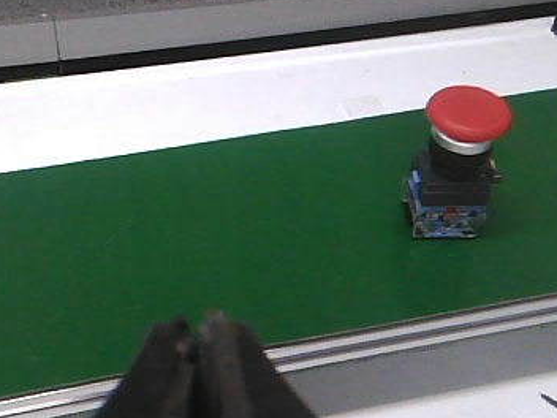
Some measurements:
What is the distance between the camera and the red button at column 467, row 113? Looks like 35.7 centimeters.
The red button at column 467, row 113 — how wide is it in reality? It's about 3.7 centimeters across.
